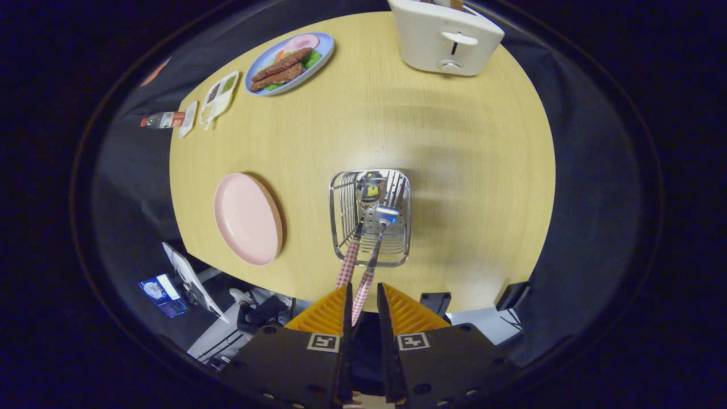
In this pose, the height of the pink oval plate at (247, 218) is 2.4 cm.
